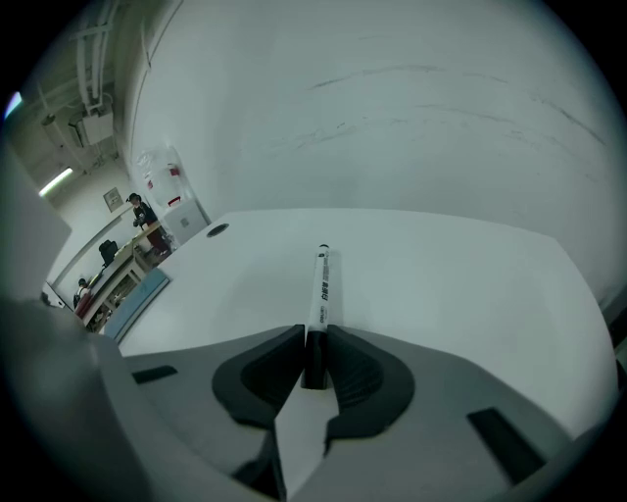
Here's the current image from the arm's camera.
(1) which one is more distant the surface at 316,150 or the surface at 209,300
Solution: the surface at 316,150
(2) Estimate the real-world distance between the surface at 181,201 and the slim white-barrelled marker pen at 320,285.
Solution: Just about 133.9 centimeters.
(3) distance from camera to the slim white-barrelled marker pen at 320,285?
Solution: Roughly 13.8 centimeters from the viewpoint.
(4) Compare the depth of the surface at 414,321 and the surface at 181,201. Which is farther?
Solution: Farther: the surface at 181,201
